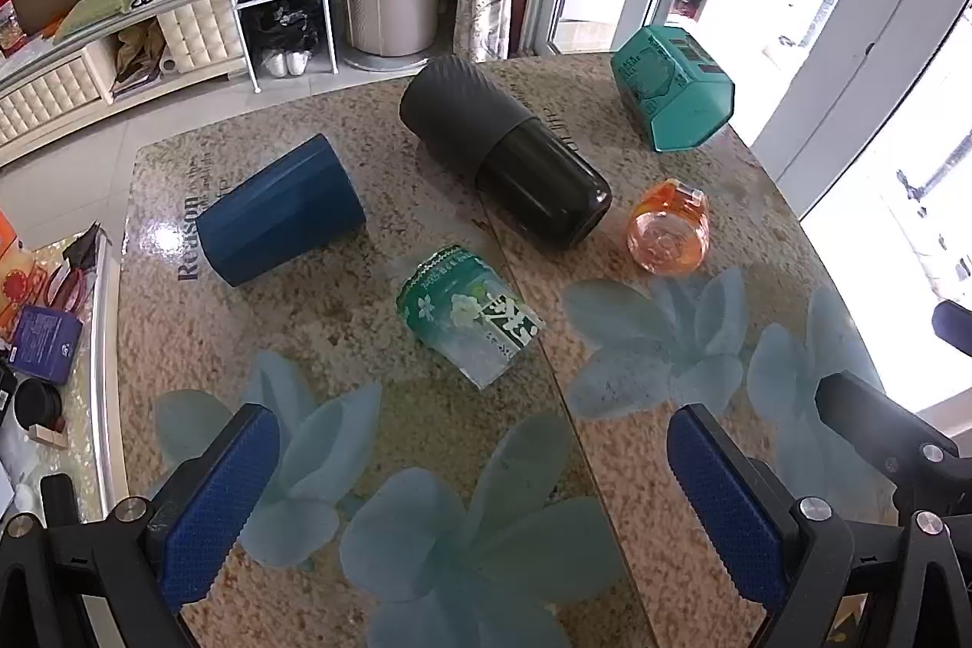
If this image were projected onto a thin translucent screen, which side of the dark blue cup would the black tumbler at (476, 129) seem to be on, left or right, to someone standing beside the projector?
right

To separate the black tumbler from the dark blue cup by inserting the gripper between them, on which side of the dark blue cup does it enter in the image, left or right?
right

